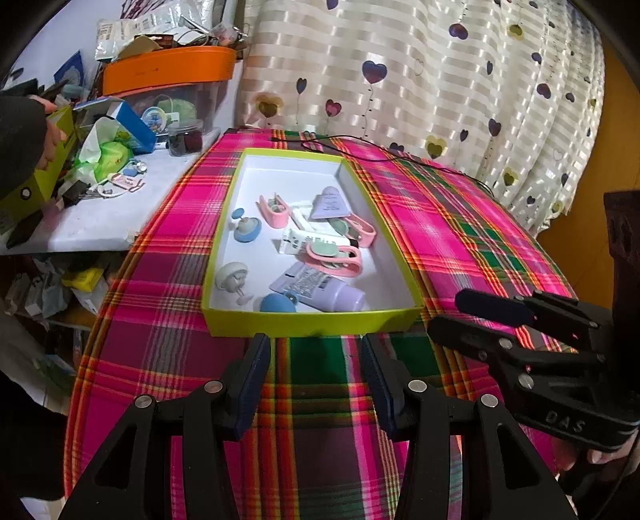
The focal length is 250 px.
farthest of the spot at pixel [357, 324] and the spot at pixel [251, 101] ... the spot at pixel [251, 101]
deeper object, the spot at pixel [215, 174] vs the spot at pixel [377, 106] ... the spot at pixel [377, 106]
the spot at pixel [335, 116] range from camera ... 0.559m
